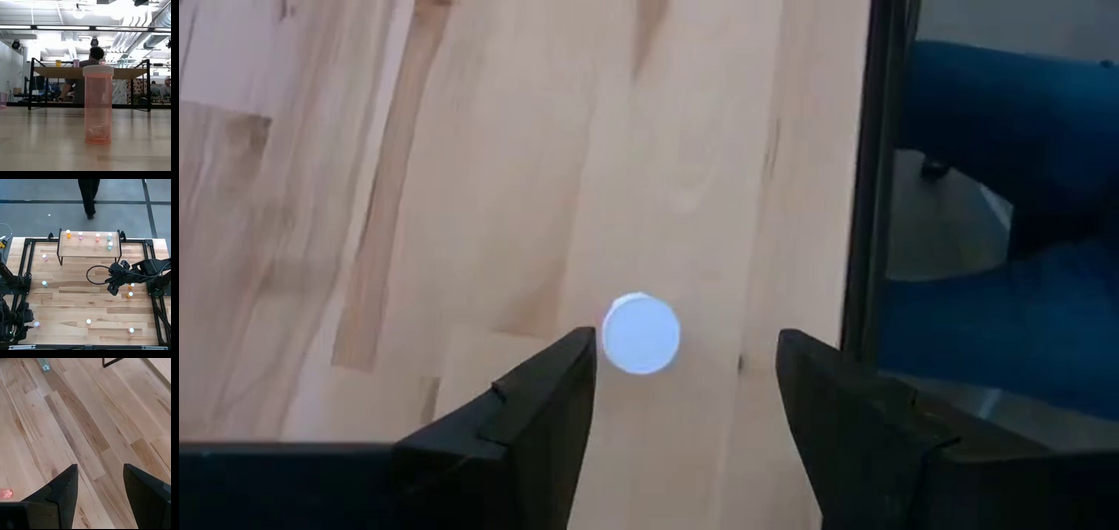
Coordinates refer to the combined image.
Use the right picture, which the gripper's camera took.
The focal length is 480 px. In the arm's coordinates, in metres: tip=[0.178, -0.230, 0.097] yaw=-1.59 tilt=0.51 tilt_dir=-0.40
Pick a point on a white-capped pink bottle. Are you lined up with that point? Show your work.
White-capped pink bottle: pixel (642, 332)
Going straight down, the gripper lands at: (654, 344)
Offset right in the image ≈ -0.004 m
Offset up in the image ≈ 0.004 m
Image right, in the arm's axes = (cos(yaw), sin(yaw)) = (cos(-1.59), sin(-1.59)) = (-0.019, -1.000)
Image up, in the arm's axes = (-sin(yaw), cos(yaw)) = (1.000, -0.019)
Move = offset right · image right + offset up · image up = -0.004 · (-0.019, -1.000) + 0.004 · (1.000, -0.019) = (0.004, 0.004) m
New position = tip + move = (0.178, -0.230) + (0.004, 0.004) = (0.182, -0.226) m
Length of the move = √(0.004² + 0.004²) = 0.006 m
Lined up (within 0.02 m)? 0.006 < 0.02, so yes
